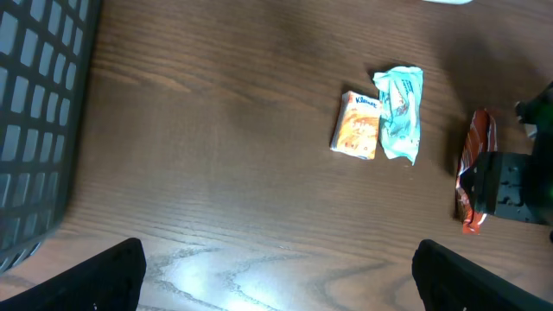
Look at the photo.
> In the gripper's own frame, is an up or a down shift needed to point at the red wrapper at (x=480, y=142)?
down
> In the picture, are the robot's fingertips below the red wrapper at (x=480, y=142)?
yes
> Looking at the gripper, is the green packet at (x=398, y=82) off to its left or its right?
right
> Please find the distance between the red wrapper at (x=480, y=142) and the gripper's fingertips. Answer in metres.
0.387 m
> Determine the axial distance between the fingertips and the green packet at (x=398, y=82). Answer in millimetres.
271 mm
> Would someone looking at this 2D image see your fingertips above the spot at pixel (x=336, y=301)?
yes
